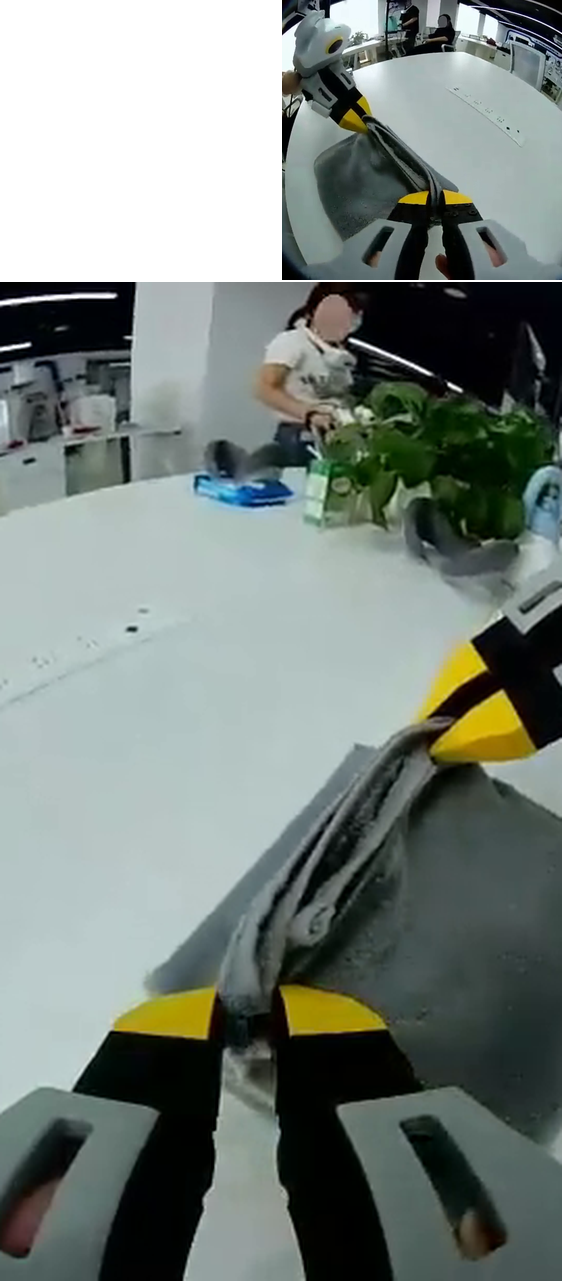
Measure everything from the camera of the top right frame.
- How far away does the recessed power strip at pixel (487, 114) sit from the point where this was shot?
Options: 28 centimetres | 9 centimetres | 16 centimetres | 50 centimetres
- 28 centimetres
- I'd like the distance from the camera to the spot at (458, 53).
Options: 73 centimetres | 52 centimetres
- 73 centimetres
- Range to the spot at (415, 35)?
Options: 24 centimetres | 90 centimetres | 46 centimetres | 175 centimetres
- 175 centimetres
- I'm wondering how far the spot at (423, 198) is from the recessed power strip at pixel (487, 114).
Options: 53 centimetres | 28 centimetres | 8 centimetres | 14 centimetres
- 28 centimetres
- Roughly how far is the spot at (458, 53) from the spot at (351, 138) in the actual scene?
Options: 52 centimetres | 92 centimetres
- 92 centimetres
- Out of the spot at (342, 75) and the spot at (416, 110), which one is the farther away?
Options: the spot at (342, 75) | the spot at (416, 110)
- the spot at (416, 110)
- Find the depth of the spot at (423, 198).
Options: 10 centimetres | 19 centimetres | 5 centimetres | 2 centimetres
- 10 centimetres
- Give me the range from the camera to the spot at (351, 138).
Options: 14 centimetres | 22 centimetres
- 22 centimetres
